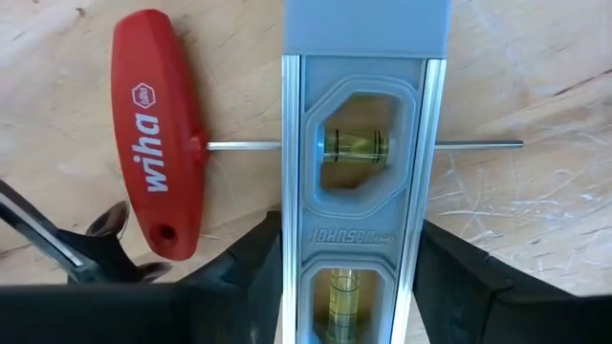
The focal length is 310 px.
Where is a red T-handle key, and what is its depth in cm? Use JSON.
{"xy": [157, 134], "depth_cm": 8.6}
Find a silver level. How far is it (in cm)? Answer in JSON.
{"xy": [363, 191], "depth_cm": 8.7}
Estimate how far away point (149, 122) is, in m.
0.086
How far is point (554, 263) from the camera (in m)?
0.100
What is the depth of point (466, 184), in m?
0.096
